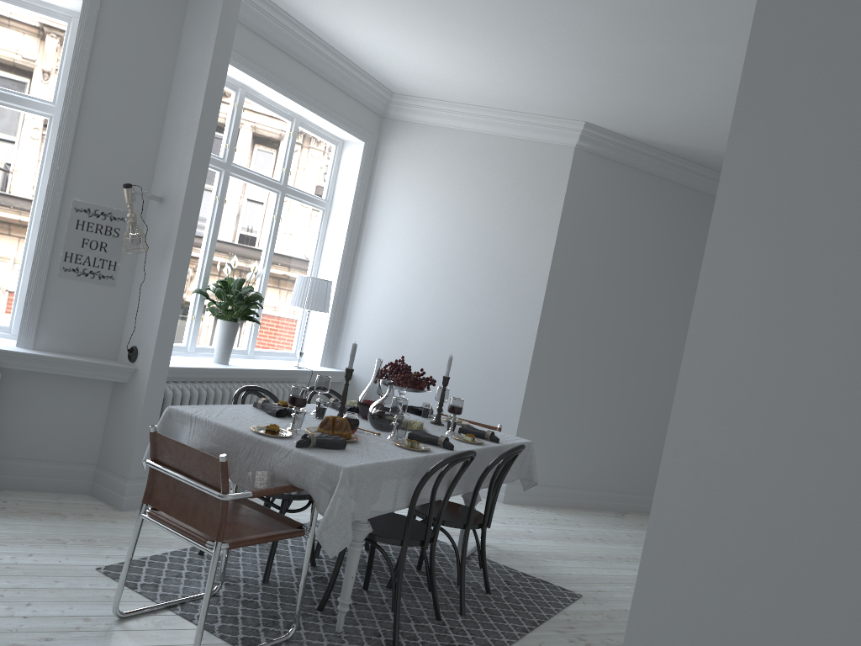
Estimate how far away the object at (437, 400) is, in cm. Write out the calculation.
Edge pixels: (443, 388), (432, 423)
Real size ≈ 23.3 cm
Size in pixels = √((443 - 432)² + (423 - 388)²) = 37 px
Focal length ≈ 750 px
Distance from the camera = focal length × real size / size in pixels = 750 × 23.3 / 37 = 472.3 cm
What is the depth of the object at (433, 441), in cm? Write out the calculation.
Edge pixels: (408, 433), (453, 445)
Real size ≈ 24.6 cm
Size in pixels = √((453 - 408)² + (445 - 433)²) = 47 px
Distance from the camera = focal length × real size / size in pixels = 750 × 24.6 / 47 = 392.6 cm
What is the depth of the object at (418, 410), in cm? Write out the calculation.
Edge pixels: (407, 410), (433, 413)
Real size ≈ 17.3 cm
Size in pixels = √((433 - 407)² + (413 - 410)²) = 26 px
Distance from the camera = focal length × real size / size in pixels = 750 × 17.3 / 26 = 499.0 cm
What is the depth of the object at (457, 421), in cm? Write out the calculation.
Edge pixels: (444, 422), (470, 422)
Real size ≈ 17.1 cm
Size in pixels = 470 - 444 = 26 px
Distance from the camera = focal length × real size / size in pixels = 750 × 17.1 / 26 = 493.3 cm
